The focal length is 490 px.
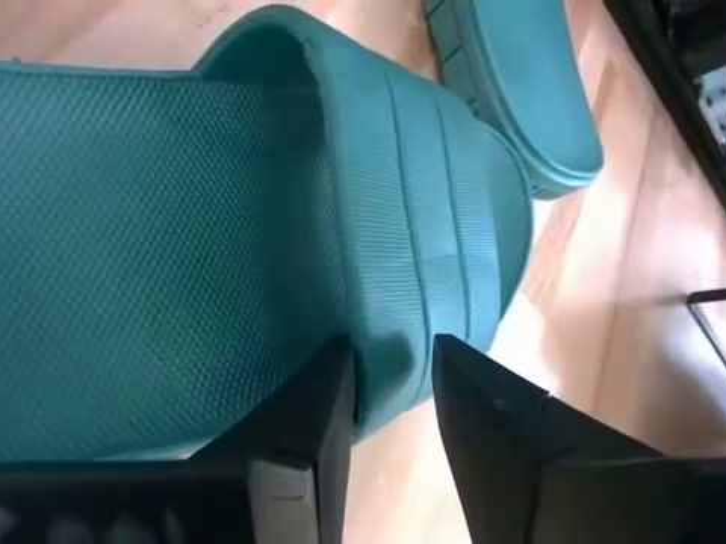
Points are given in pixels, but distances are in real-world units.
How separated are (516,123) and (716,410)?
30.0 centimetres

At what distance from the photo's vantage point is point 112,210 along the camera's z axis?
10.1 cm

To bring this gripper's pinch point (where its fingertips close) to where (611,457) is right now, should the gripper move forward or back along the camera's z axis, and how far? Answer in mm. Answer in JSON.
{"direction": "back", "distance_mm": 50}

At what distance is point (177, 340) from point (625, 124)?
36.0cm

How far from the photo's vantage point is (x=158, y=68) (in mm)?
148

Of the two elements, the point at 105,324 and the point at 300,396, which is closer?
the point at 300,396

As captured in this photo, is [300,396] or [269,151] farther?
[269,151]

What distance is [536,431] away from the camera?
6.6 cm

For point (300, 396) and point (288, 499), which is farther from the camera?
point (300, 396)

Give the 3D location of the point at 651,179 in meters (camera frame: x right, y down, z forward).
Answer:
(0.214, -0.069, 0.366)

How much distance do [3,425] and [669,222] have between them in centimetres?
41.5

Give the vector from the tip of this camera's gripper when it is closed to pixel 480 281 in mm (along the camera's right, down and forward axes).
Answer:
(22, -15, 22)

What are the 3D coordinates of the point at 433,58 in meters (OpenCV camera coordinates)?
(0.033, -0.101, 0.230)

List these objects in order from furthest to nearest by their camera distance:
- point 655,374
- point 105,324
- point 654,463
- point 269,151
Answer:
point 655,374 → point 269,151 → point 105,324 → point 654,463

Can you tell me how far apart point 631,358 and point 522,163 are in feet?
0.557

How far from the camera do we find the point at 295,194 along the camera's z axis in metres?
0.119

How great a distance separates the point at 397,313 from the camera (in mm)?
107

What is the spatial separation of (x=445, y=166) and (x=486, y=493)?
0.259ft

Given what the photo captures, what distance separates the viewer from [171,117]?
0.358 ft

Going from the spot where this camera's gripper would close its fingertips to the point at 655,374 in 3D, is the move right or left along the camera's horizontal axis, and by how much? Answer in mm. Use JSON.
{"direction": "right", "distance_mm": 177}

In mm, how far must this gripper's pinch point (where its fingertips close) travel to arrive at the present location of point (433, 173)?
45

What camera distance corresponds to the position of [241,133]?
0.116 meters

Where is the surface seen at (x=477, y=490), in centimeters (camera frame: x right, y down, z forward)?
(1.9, 3.6, 8.1)

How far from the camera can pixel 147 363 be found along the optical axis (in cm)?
10.0

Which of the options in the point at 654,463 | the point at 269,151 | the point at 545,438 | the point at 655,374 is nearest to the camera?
the point at 654,463

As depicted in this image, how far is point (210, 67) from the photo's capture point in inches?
4.41
